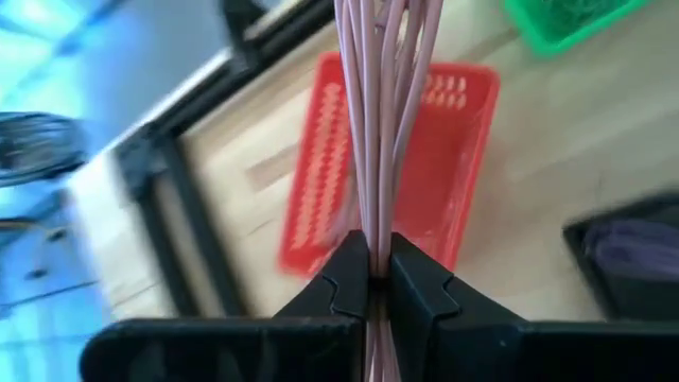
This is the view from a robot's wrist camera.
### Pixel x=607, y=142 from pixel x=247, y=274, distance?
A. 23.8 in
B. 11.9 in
B. 11.9 in

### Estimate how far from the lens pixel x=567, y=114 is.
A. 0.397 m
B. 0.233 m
B. 0.233 m

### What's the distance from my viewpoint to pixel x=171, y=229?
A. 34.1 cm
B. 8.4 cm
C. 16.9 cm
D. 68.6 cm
A. 34.1 cm

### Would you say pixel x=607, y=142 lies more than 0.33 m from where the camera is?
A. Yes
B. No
B. No

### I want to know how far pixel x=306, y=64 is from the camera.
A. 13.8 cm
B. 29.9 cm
B. 29.9 cm

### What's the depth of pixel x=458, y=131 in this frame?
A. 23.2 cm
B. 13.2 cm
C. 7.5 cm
A. 23.2 cm

